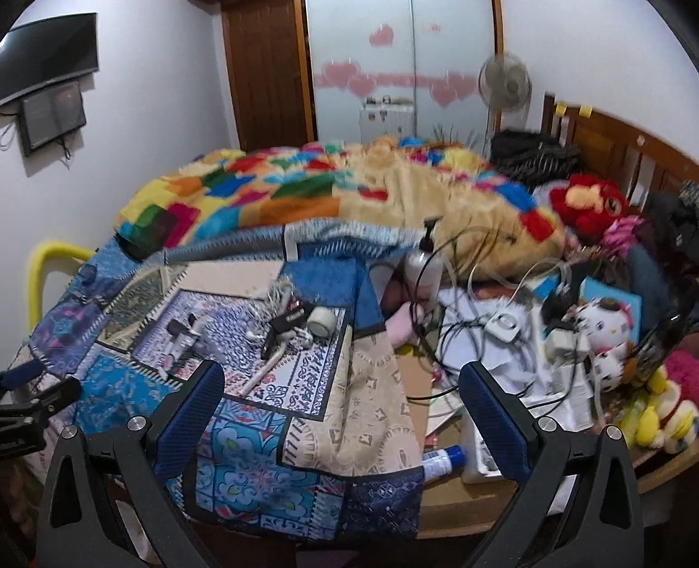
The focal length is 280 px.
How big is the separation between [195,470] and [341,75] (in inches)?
86.48

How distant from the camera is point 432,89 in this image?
1630mm

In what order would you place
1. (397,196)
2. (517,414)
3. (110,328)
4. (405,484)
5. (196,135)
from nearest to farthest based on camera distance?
(517,414)
(405,484)
(110,328)
(397,196)
(196,135)

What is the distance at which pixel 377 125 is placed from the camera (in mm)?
1540

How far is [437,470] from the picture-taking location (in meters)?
0.278

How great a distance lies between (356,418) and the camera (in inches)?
12.11

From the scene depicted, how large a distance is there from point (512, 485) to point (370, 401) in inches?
9.68

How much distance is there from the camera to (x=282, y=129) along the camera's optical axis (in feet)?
7.904

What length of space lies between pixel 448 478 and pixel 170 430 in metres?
0.359

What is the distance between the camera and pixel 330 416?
0.274 m

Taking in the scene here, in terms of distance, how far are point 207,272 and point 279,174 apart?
1.637ft

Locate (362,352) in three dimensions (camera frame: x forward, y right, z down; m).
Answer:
(0.385, 0.019, 0.096)

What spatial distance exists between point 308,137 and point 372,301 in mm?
1918

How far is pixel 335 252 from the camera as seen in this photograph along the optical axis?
1.692 feet

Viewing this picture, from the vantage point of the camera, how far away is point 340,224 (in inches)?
21.13

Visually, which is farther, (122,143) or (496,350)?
(122,143)

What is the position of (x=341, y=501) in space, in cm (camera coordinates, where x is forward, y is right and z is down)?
(23.7, -0.6, 23.8)

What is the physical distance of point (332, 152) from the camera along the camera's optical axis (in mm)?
1075

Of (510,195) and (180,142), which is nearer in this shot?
(510,195)

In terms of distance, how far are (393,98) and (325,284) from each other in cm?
166.7

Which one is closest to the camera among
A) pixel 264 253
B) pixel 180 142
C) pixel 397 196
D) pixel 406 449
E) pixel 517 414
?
pixel 517 414

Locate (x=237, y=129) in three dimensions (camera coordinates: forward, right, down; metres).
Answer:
(2.385, -1.130, -1.598)

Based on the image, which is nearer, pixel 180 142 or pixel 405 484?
pixel 405 484
